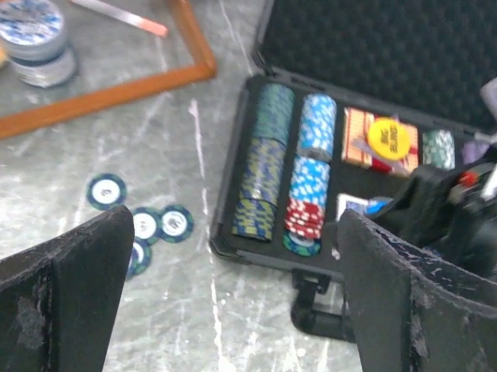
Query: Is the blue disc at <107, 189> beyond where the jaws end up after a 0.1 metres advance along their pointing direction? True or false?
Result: True.
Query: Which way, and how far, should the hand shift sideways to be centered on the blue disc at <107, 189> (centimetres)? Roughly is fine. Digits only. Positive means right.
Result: -15
